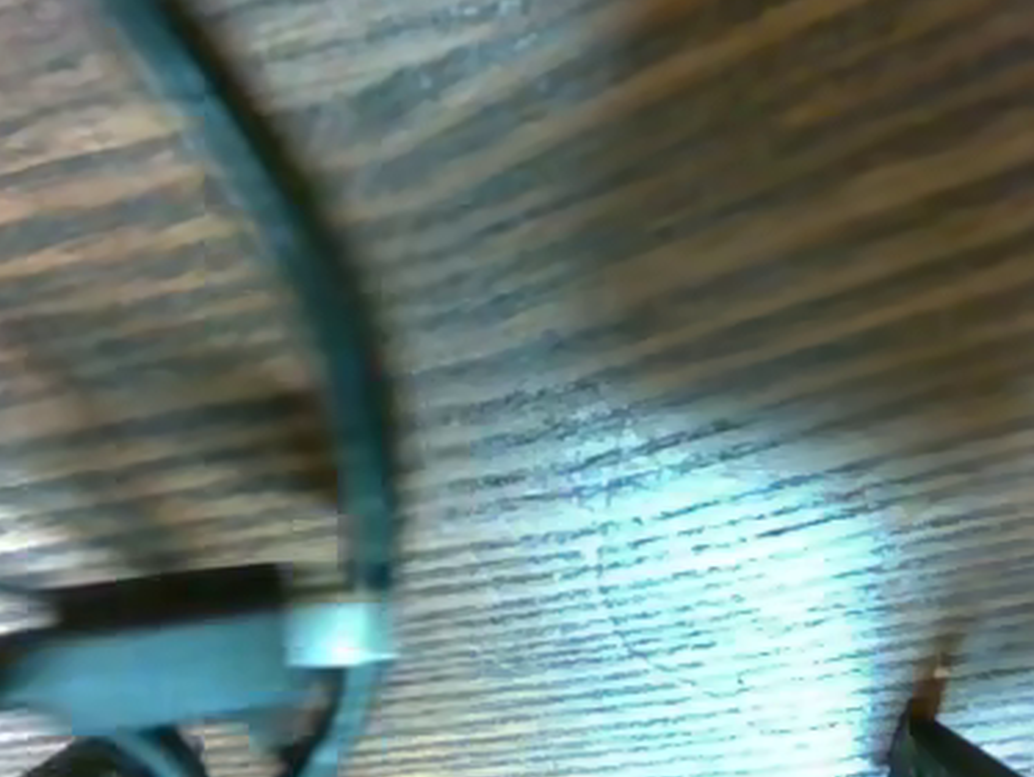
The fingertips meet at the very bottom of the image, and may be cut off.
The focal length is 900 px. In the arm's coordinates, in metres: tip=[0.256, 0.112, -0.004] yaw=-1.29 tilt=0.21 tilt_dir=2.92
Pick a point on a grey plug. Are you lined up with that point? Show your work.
Grey plug: pixel (172, 665)
Going straight down, the gripper lands at: (556, 701)
Error right in the image: about -0.039 m
Error up in the image: about 0.010 m
Image right, in the arm's axes = (cos(yaw), sin(yaw)) = (cos(-1.29), sin(-1.29)) = (0.277, -0.961)
Image up, in the arm's axes = (-sin(yaw), cos(yaw)) = (0.961, 0.277)
Move = error right * image right + error up * image up = -0.039 * (0.277, -0.961) + 0.010 * (0.961, 0.277) = (-0.001, 0.040) m
Target = tip + move = (0.256, 0.112) + (-0.001, 0.040) = (0.255, 0.152) m
Distance to move = sqrt((-0.001)^2 + 0.040^2) = 0.040 m
Lined up (within 0.02 m)? 0.040 >= 0.02, so no
